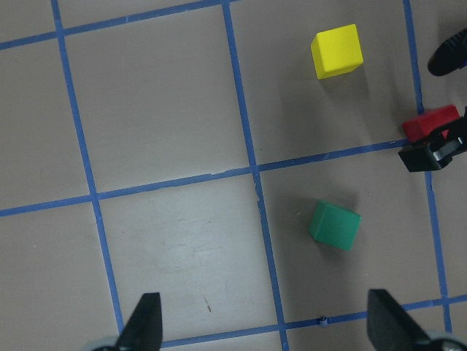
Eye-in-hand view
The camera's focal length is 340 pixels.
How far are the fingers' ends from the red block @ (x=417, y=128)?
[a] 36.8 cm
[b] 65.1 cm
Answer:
a
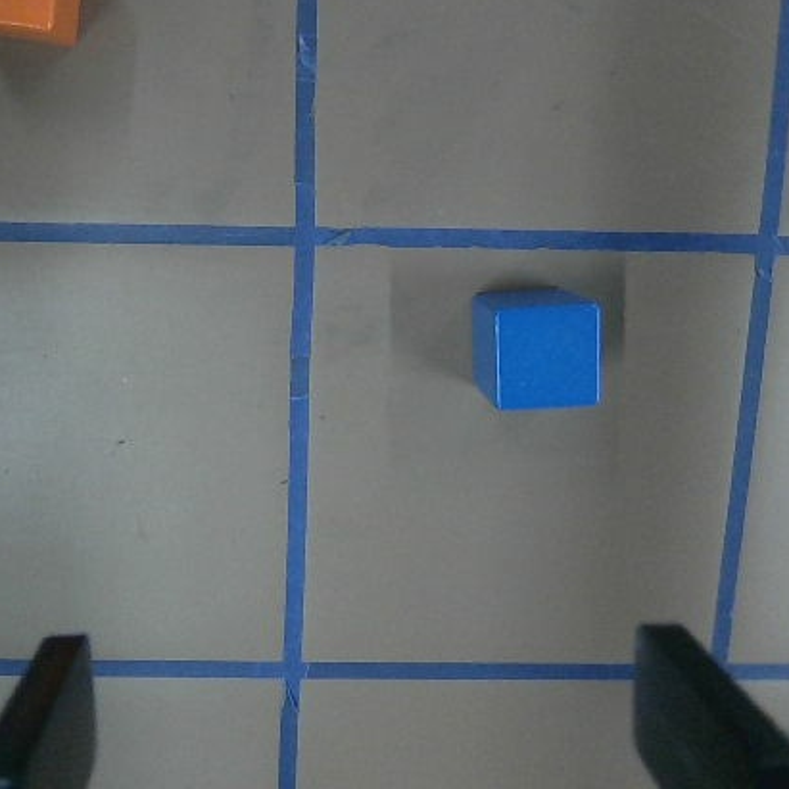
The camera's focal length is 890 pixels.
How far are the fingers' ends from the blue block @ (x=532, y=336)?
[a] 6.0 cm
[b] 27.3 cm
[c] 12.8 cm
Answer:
b
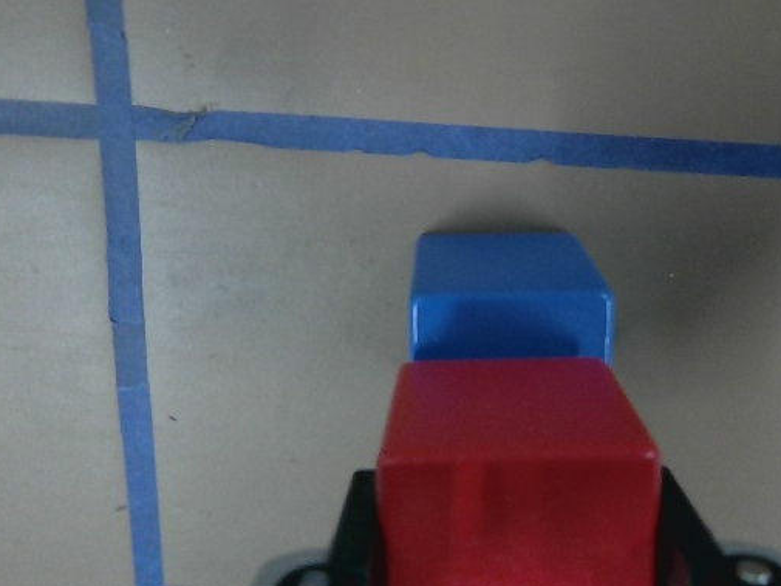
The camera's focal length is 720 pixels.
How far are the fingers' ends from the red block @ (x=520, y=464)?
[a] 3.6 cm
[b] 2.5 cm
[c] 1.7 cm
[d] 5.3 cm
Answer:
a
